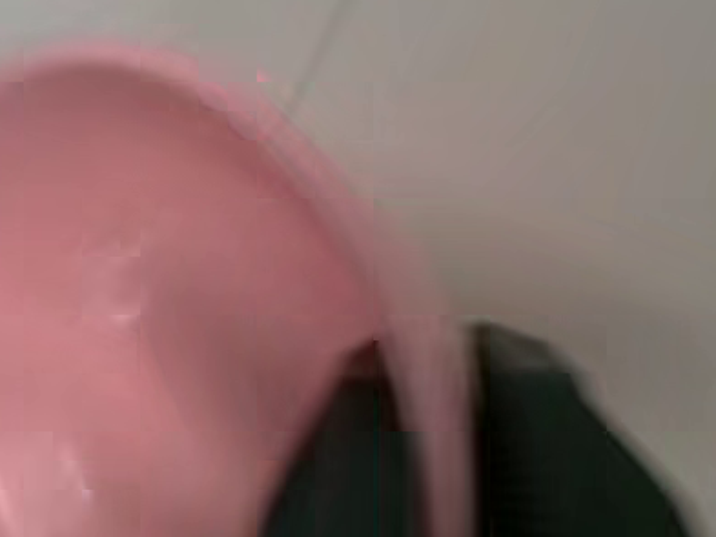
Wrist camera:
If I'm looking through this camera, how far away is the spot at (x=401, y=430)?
6.7 cm.
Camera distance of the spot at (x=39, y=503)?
14.8 cm.
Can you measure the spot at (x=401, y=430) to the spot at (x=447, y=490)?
1.4 cm.
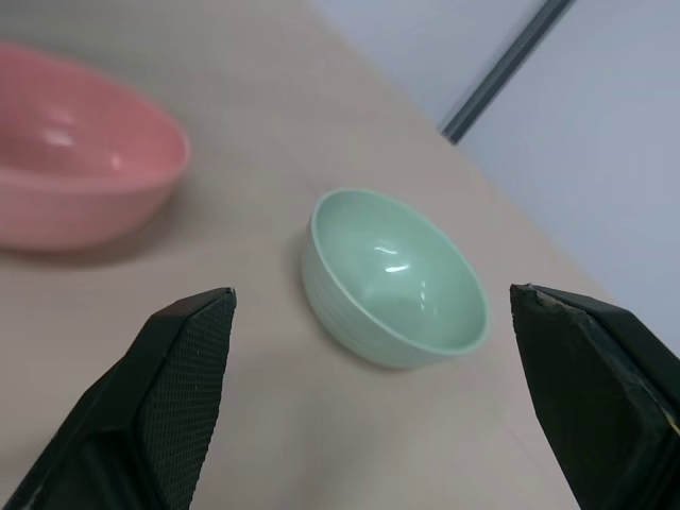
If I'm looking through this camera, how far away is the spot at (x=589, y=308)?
7.5 cm.
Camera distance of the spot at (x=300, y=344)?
24.1 cm.
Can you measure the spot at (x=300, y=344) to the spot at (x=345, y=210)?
9.6 cm.
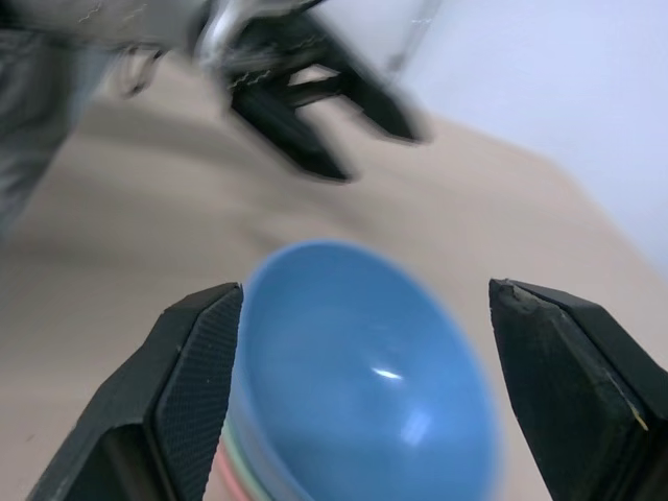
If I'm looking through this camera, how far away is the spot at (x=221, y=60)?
21.5 cm.
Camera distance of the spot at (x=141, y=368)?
6.4 cm.
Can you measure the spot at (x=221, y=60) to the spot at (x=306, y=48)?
4.9 cm.
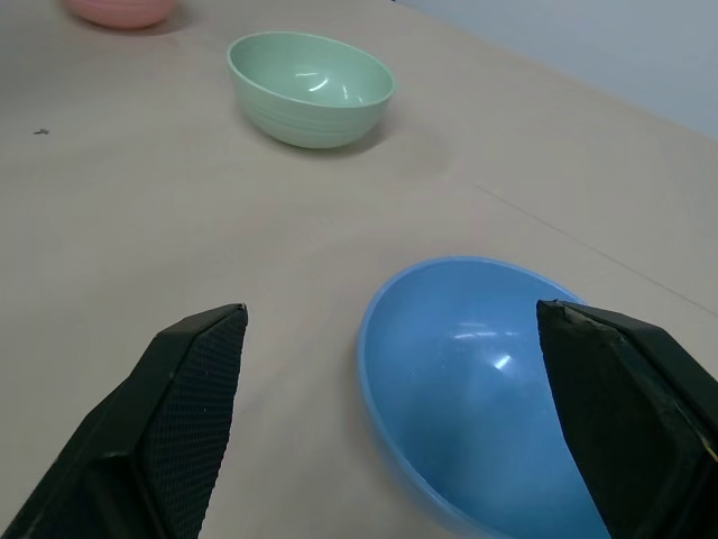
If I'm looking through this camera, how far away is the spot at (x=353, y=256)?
28.3 cm.
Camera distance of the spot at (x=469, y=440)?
20.4 cm.
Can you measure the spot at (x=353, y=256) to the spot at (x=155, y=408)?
22.5 cm.
